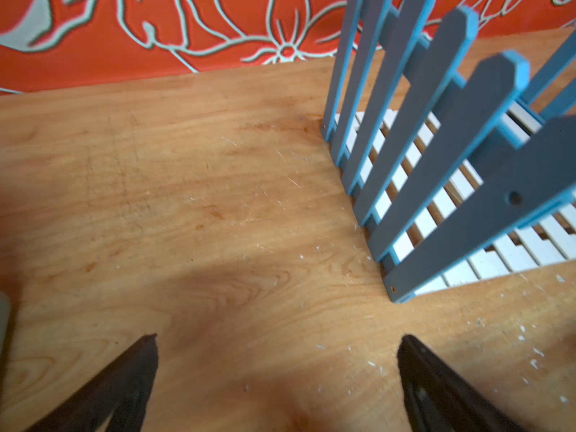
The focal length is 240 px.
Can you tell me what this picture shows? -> It shows a blue and white slatted object standing on a wooden surface, with a patterned red-orange surface behind it and dark gripper tips at the bottom.
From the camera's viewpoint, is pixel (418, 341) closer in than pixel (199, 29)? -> yep
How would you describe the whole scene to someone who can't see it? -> A brown wood-grain surface fills most of the view, and much of it is bare. A slatted object with blue upright pickets and white slats stands at the upper right, in front of a red-orange surface with pale curling designs. Two blurry dark gripper tips reach in from the bottom edge.
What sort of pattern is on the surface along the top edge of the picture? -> It has pale, curling plant-like or floral lines on a red-orange background.
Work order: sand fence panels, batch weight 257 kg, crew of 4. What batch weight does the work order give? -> The work order gives a batch weight of 257 kg.
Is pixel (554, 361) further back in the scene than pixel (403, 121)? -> yep
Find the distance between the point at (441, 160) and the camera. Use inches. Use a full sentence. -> The point at (441, 160) appears at a camera distance of 5.2 in.
